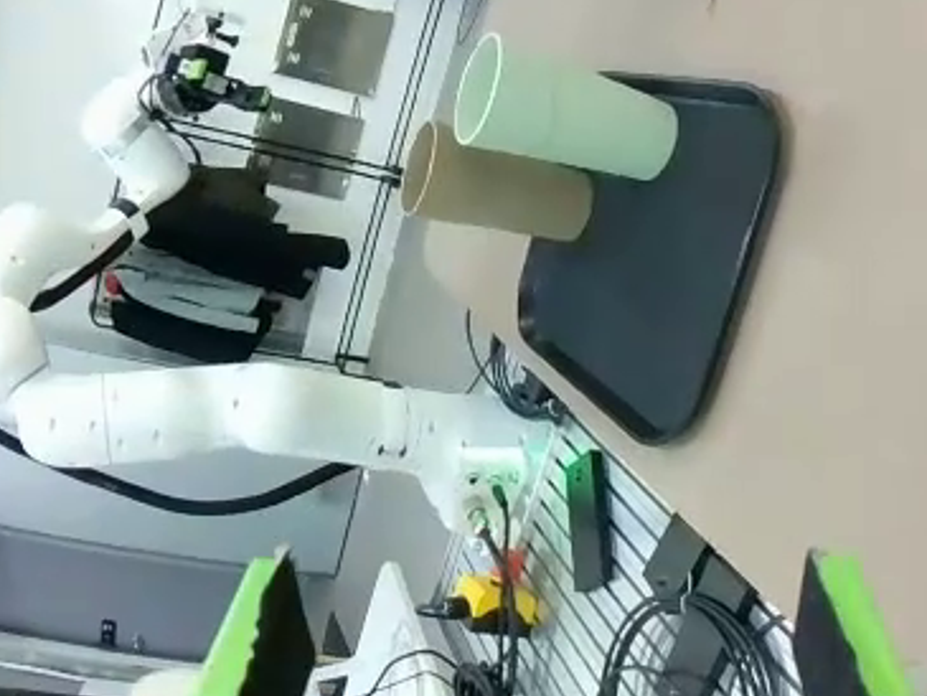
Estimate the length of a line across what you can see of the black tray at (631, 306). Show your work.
Actual size ≈ 26.5 cm
Opposite edges: (595, 402), (698, 81)
Apparent size = √((698 - 595)² + (402 - 81)²) = 337 px
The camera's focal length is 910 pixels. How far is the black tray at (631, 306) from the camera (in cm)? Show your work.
Depth = focal length · actual size / apparent size = 910 · 26.5 / 337 = 71.6 cm
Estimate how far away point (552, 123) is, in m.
0.65
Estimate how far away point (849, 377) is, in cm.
48.3
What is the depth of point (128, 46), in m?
4.11
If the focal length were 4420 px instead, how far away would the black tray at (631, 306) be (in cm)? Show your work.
Depth = focal length · actual size / apparent size = 4420 · 26.5 / 337 = 347.6 cm
